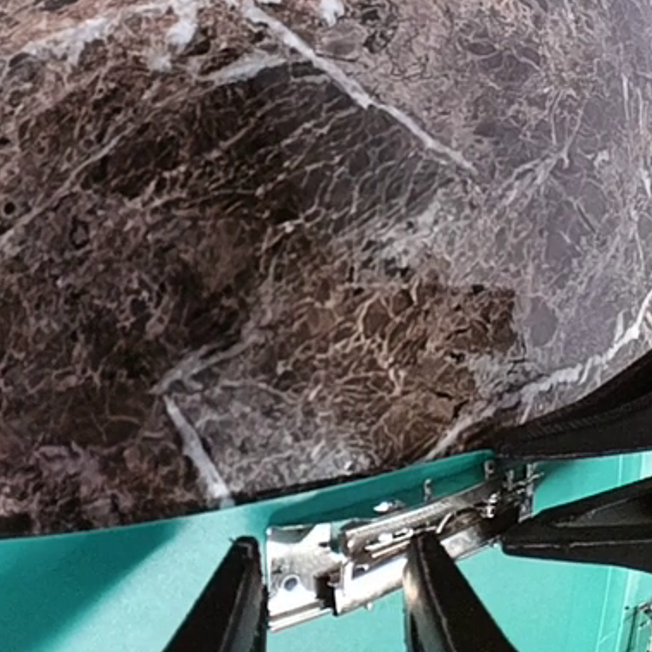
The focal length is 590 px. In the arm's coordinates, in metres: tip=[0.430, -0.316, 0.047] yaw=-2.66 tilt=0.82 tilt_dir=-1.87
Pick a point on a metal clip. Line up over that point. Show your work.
Metal clip: at (327, 566)
Spot straight below the gripper: (252, 517)
Error right in the image ≈ 0.017 m
Error up in the image ≈ -0.015 m
Image right, in the arm's axes = (cos(yaw), sin(yaw)) = (cos(-2.66), sin(-2.66)) = (-0.886, -0.463)
Image up, in the arm's axes = (-sin(yaw), cos(yaw)) = (0.463, -0.886)
Move = error right · image right + error up · image up = 0.017 · (-0.886, -0.463) + (-0.015) · (0.463, -0.886) = (-0.022, 0.005) m
Goal = tip + move = (0.430, -0.316) + (-0.022, 0.005) = (0.408, -0.311) m
Length of the move = √((-0.022)² + 0.005²) = 0.023 m
Lined up already (within 0.02 m)? 0.023 ≥ 0.02, so no
